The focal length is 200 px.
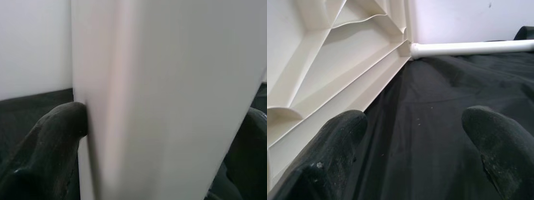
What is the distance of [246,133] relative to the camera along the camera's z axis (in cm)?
6.8

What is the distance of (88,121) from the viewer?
0.091 m

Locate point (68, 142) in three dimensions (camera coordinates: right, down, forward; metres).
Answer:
(-0.022, 0.015, 0.067)

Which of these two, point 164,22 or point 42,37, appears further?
point 42,37

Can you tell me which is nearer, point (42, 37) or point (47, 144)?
point (47, 144)

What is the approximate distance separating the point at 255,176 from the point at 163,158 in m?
0.033

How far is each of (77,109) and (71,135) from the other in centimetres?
1.4

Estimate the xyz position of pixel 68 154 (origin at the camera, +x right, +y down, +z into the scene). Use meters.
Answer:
(-0.022, 0.018, 0.065)

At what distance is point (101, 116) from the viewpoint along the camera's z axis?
0.212 feet

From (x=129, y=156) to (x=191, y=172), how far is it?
25 mm

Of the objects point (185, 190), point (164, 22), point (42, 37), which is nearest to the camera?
point (164, 22)

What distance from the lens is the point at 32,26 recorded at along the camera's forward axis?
0.467m

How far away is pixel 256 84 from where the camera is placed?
0.209ft

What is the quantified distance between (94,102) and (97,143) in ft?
0.051

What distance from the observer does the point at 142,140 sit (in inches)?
2.35

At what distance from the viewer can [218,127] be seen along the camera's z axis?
6.6 centimetres

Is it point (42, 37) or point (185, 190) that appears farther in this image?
point (42, 37)

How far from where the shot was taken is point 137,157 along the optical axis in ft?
0.202

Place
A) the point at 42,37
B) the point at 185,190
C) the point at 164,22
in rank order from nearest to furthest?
the point at 164,22, the point at 185,190, the point at 42,37

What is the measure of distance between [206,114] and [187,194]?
0.111 ft

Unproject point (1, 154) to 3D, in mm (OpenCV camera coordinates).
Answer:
(-229, 95, 339)

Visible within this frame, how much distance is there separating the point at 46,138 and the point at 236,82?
0.061 metres

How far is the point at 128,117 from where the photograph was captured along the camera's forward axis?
5.6cm
